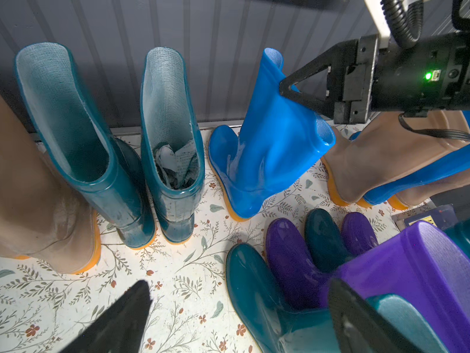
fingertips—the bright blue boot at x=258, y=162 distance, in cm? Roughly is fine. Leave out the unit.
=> 23
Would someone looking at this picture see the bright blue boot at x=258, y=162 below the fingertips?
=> no
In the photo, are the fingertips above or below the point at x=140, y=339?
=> above
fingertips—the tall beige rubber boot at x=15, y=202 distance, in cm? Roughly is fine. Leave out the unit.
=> 20
